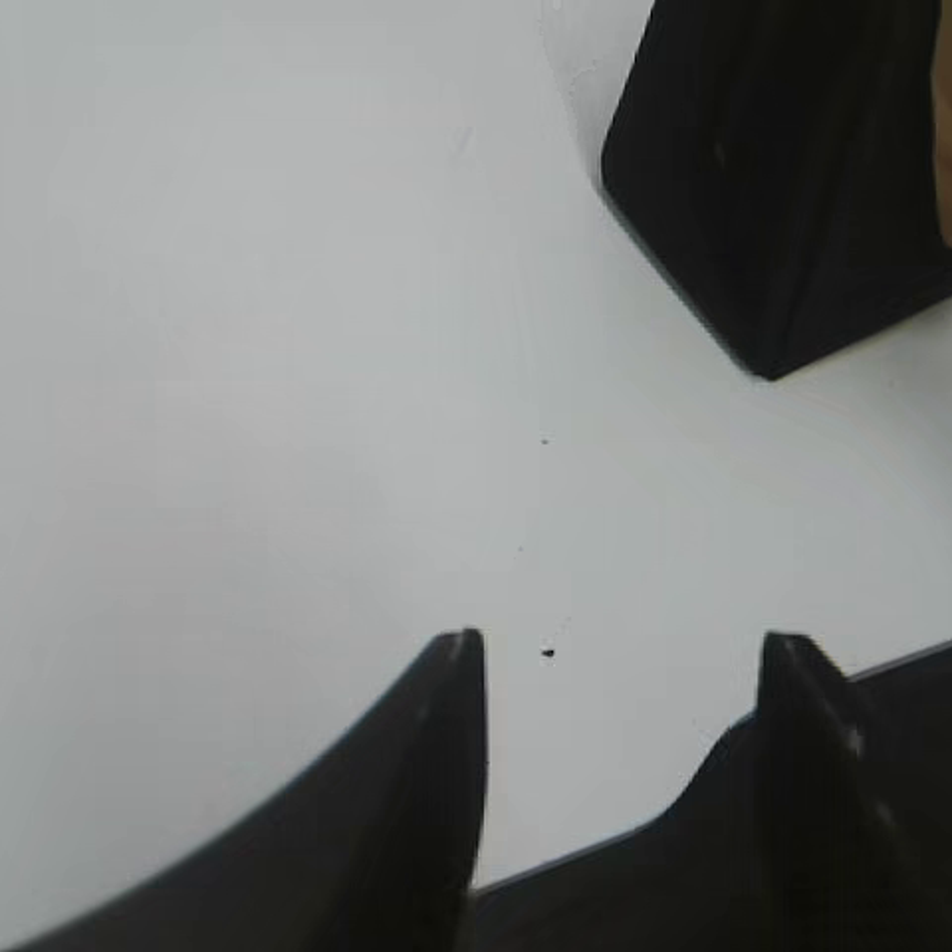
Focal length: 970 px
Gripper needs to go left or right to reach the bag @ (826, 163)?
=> Right.
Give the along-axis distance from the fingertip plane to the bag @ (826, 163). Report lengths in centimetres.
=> About 29.6 centimetres.
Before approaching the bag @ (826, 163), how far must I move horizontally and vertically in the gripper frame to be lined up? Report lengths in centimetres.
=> 8.2 centimetres right; 4.1 centimetres up.
